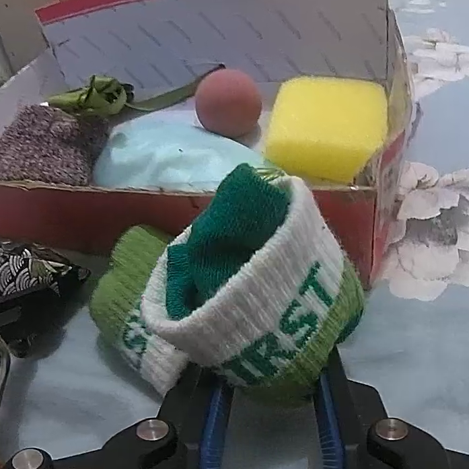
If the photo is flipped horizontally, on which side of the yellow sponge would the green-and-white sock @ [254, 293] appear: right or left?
right
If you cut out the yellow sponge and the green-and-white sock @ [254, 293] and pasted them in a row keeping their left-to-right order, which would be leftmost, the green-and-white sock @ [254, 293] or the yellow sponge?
the green-and-white sock
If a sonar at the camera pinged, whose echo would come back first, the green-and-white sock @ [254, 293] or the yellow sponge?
the green-and-white sock
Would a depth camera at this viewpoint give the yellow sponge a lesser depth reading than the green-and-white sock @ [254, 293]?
no
